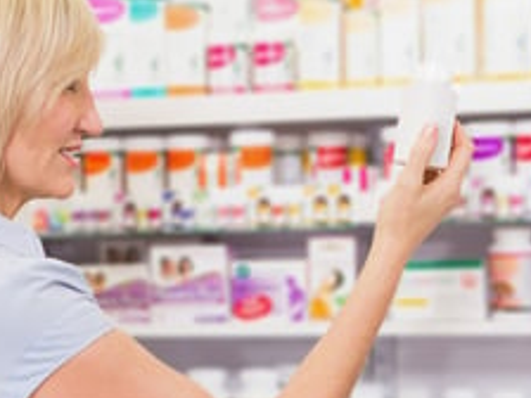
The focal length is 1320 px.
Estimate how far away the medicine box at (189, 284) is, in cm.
316.8
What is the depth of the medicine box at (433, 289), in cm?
306.6
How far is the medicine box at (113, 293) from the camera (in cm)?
319.1
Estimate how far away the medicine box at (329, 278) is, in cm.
311.1
